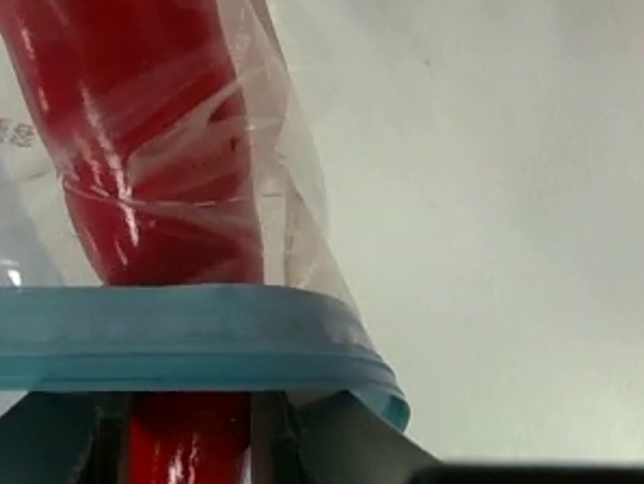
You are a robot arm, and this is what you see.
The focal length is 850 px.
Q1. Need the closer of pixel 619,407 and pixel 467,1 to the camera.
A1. pixel 467,1

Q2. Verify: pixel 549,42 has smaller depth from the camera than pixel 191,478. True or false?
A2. false

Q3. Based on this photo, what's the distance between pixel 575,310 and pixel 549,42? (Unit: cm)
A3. 9.8

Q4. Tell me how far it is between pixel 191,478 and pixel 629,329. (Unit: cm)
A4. 20.7

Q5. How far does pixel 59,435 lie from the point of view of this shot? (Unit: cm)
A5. 8.5

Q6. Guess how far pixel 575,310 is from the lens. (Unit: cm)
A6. 30.3

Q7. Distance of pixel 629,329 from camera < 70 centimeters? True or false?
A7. true

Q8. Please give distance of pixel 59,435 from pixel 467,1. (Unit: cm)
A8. 21.5

